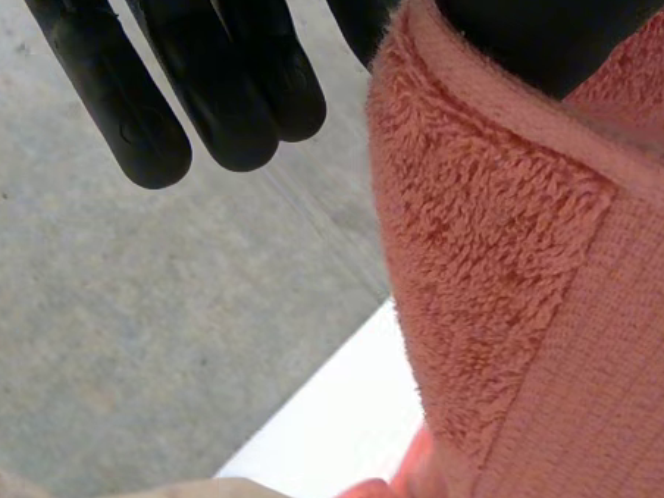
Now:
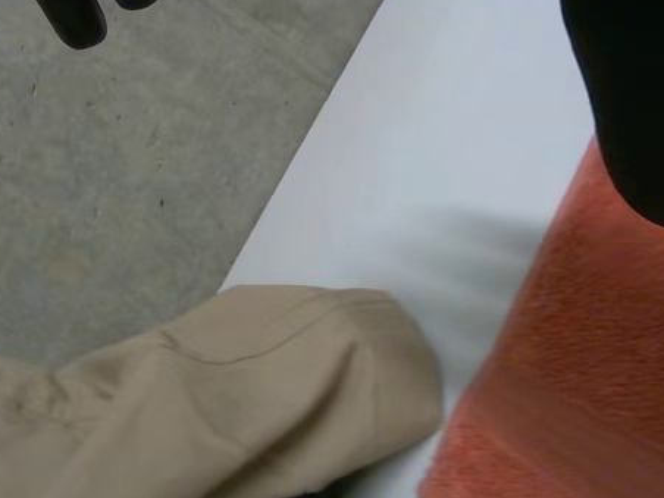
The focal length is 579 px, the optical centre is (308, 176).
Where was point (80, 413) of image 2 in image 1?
out of view
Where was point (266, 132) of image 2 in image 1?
[315, 325]
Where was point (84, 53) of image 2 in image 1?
[183, 213]
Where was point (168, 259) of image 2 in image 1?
[191, 417]
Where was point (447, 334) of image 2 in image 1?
out of view
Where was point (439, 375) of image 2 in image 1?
out of view
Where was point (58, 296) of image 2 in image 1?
[83, 422]
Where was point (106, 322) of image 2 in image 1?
[115, 462]
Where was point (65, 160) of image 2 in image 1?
[135, 300]
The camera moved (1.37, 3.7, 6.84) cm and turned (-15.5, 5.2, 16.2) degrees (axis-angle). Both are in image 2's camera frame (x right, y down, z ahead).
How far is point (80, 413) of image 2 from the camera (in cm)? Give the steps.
In image 1: out of view, so can't triangulate
Estimated depth ~ 28.0 cm
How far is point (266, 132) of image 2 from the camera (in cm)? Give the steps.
In image 1: (315, 325)
Lens distortion: small
Corrected for the turn = (315, 325) rotated by (15.5, -5.2, -16.2) degrees = (282, 167)
Shift in y = 167 - 132 = 35 px
Pixels from centre = 167 - 176 = -9 px
Depth = (focal length * move down - pixels from centre * move ahead) / shift = (579 * 3.7 - (-9) * 6.84) / 35 = (2142.3 - (-61.56)) / 35 = 2203.86 / 35 = 63.0 cm
